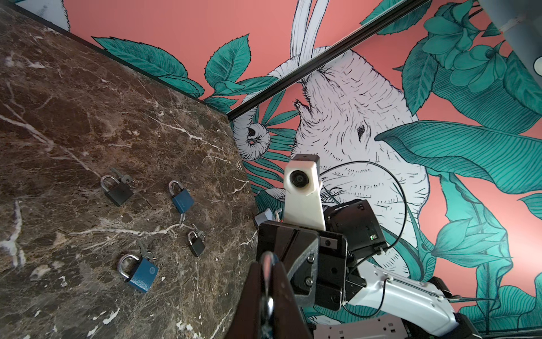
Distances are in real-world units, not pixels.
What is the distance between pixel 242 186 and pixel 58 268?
20.88 inches

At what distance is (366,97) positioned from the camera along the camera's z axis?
0.721 meters

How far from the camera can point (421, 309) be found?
0.306 meters

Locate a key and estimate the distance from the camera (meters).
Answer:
[143,247], 0.336 meters

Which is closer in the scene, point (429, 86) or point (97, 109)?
point (97, 109)

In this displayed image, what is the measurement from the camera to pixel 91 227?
0.280 metres

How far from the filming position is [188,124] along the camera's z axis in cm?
58.0

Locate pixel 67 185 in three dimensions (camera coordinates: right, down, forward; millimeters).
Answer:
(-285, 30, 275)

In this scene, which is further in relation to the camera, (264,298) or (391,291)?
(391,291)

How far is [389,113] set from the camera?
0.689m

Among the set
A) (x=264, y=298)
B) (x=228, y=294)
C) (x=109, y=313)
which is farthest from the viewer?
(x=228, y=294)

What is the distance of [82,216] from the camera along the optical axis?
10.84 inches

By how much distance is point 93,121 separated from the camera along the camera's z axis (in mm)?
338

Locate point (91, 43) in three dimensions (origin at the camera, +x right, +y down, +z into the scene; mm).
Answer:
(-384, -248, 420)

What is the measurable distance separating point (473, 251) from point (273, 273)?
2.776ft

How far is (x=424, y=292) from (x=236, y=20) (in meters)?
0.693

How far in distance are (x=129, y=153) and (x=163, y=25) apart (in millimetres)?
297

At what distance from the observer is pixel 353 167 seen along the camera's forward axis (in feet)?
2.382
